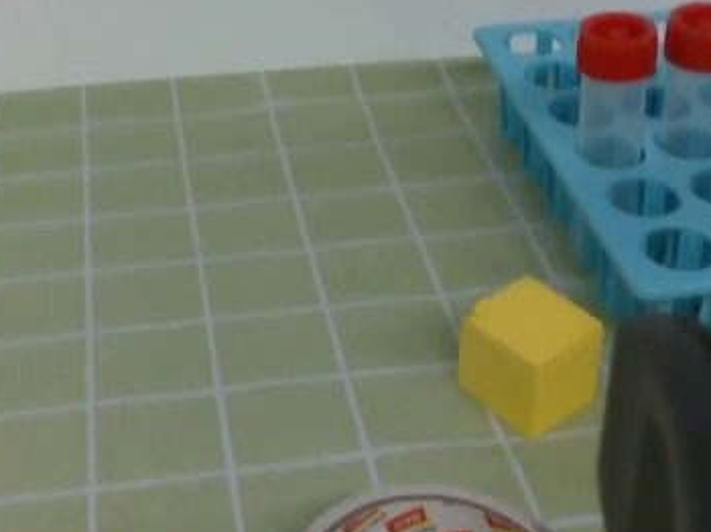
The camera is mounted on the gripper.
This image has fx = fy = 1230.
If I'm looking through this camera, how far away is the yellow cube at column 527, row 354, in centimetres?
43.5 cm
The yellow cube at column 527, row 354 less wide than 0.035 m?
no
